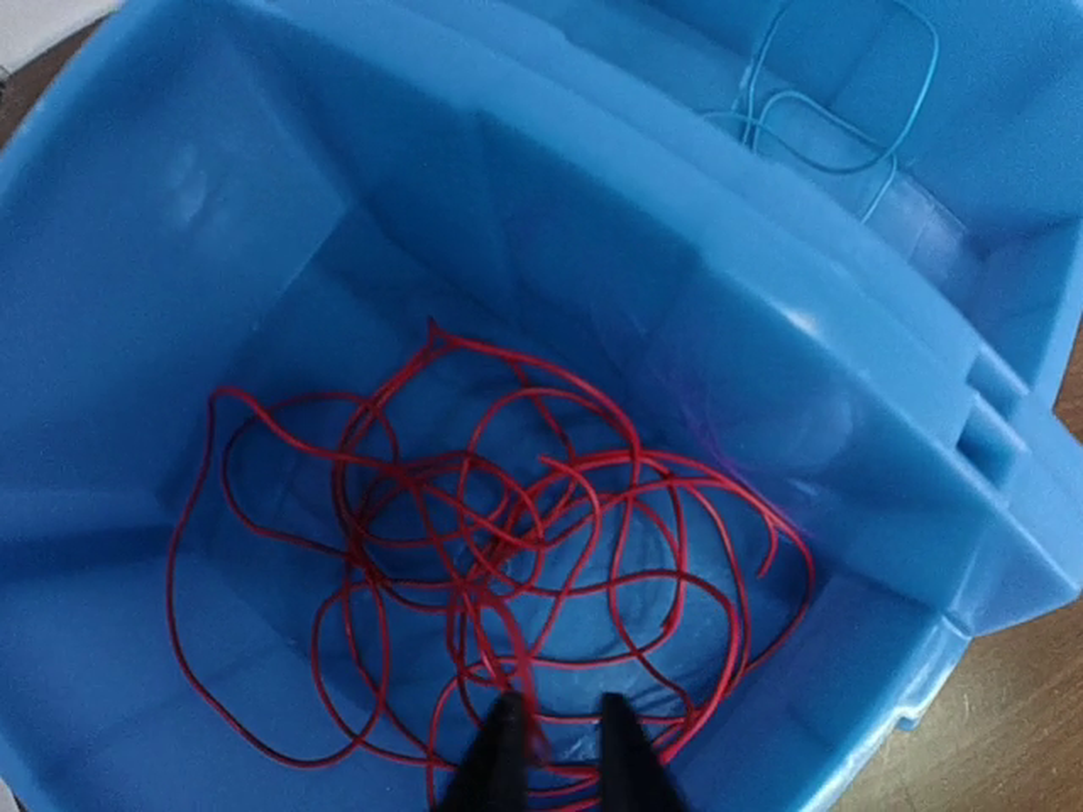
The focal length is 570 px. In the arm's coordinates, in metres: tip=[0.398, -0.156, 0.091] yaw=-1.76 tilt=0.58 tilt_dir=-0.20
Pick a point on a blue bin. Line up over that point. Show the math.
Blue bin: pixel (254, 186)
Where the gripper would land: (560, 634)
Gap right in the image ≈ -0.085 m
Gap up in the image ≈ 0.123 m
Image right, in the arm's axes = (cos(yaw), sin(yaw)) = (cos(-1.76), sin(-1.76)) = (-0.188, -0.982)
Image up, in the arm's axes = (-sin(yaw), cos(yaw)) = (0.982, -0.188)
Move = gap right × image right + gap up × image up = -0.085 × (-0.188, -0.982) + 0.123 × (0.982, -0.188) = (0.137, 0.060) m
New position = tip + move = (0.398, -0.156) + (0.137, 0.060) = (0.535, -0.096) m
Distance to move = √(0.137² + 0.060²) = 0.150 m
Lined up before moving (within 0.02 m)? 0.150 ≥ 0.02, so no
